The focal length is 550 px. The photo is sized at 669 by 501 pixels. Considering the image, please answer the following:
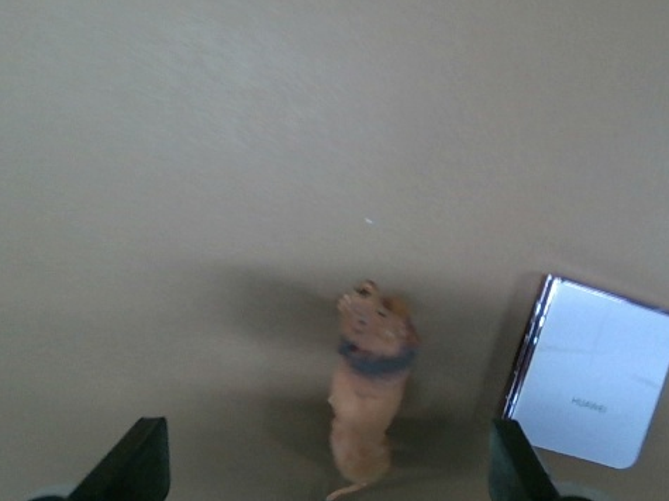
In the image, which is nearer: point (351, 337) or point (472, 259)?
point (351, 337)

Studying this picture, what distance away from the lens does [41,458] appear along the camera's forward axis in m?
0.288

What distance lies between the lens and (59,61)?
0.256 m

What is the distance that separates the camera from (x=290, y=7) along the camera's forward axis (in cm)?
25.2

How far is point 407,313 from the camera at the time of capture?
0.273m

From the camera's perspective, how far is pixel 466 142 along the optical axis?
261 mm

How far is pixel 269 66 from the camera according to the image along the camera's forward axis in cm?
25.6

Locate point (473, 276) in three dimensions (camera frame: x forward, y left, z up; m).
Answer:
(0.272, -0.070, -0.013)

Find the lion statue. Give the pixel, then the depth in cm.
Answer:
(369, 394), 25.2 cm

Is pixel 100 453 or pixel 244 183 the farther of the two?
pixel 100 453

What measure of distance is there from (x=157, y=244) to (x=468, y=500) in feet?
0.687

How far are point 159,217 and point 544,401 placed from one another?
0.699ft

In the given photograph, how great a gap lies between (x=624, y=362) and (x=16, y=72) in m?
0.328

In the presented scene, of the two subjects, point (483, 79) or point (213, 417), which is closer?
point (483, 79)

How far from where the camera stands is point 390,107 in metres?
0.259

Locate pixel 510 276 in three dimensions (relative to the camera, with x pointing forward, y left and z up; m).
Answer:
(0.272, -0.089, -0.013)

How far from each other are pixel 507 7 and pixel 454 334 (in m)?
0.162

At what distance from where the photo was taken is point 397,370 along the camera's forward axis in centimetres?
25.2
